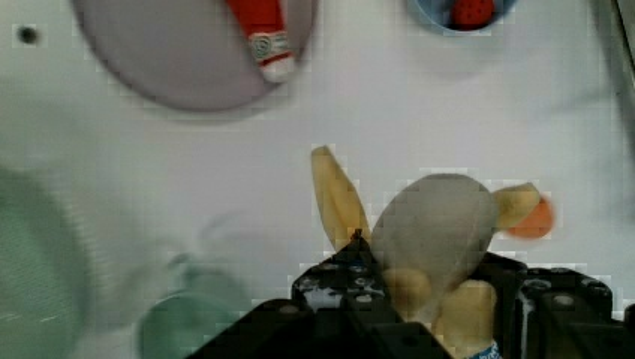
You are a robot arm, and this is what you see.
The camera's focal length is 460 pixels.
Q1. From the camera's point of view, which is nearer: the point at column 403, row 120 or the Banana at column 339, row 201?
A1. The Banana at column 339, row 201.

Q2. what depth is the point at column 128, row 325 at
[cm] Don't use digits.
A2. Forty-eight centimetres.

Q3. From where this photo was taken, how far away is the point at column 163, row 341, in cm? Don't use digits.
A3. Forty-eight centimetres.

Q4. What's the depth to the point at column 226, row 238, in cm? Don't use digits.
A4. Forty-nine centimetres.

